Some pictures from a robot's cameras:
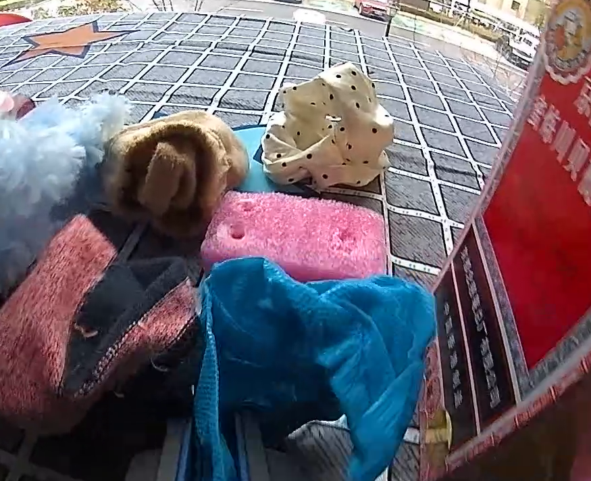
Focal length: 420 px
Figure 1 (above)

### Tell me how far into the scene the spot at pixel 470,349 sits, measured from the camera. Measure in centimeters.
11.9 cm

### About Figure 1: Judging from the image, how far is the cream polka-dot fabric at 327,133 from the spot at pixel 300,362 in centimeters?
13.0 cm

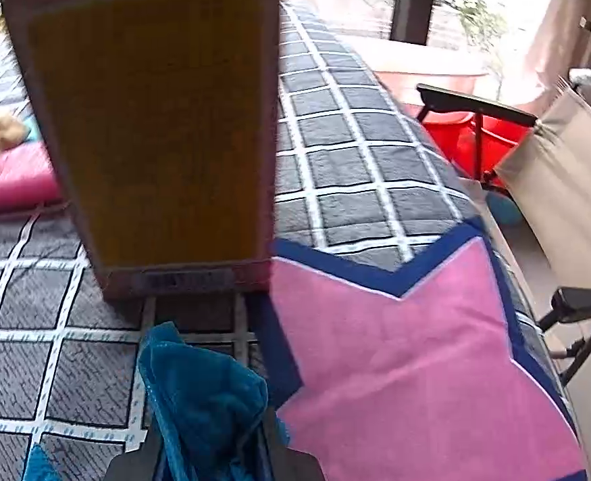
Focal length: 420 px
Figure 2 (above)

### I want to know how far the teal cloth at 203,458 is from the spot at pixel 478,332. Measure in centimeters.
12.4 cm

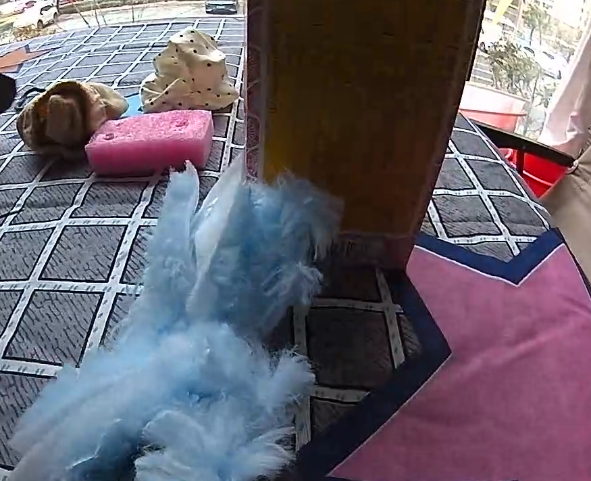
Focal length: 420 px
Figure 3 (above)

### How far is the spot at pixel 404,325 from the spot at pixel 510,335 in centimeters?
5.0 cm

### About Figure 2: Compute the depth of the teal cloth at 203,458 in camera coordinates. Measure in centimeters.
9.1 cm

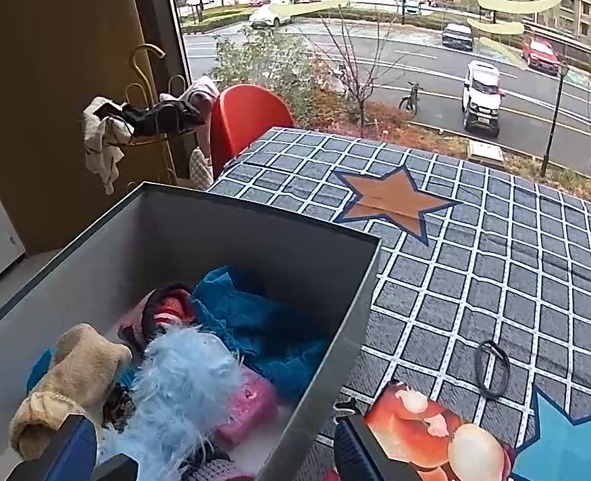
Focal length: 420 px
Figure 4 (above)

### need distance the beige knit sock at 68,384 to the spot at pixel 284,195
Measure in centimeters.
34.3 cm

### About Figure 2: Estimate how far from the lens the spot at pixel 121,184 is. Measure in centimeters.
12.8 cm

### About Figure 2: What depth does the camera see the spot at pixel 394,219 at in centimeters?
20.9 cm

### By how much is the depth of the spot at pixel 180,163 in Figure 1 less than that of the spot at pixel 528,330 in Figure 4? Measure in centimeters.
17.2 cm

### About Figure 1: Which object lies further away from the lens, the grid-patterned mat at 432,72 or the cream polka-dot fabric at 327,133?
The grid-patterned mat

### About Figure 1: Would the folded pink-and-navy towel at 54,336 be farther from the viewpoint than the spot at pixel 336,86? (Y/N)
N

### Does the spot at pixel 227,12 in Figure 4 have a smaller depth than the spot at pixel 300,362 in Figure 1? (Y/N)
N

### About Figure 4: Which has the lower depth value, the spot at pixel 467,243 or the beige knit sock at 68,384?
The beige knit sock at 68,384

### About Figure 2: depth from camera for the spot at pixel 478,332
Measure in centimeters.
16.2 cm

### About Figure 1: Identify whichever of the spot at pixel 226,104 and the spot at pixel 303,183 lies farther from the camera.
The spot at pixel 226,104

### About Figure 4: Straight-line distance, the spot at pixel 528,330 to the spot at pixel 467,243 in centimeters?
11.8 cm

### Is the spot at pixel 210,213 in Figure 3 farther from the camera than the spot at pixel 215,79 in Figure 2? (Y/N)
Y

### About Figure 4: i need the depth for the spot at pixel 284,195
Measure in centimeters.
48.4 cm

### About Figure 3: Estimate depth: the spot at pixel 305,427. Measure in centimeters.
12.5 cm

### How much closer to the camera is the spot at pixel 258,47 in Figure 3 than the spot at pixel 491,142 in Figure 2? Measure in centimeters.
79.3 cm

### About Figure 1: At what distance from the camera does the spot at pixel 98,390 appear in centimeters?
8.9 cm

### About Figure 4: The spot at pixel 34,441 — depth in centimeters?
15.9 cm

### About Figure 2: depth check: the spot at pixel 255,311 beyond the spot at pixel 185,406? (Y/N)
Y

